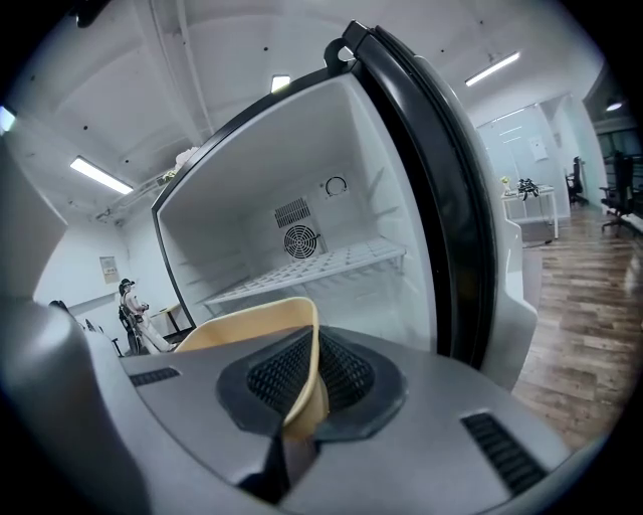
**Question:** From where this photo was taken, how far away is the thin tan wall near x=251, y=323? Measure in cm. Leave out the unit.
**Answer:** 14.6

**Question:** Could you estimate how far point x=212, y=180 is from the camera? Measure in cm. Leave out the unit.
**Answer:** 20.3

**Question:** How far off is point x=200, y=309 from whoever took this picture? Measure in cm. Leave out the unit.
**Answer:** 24.9

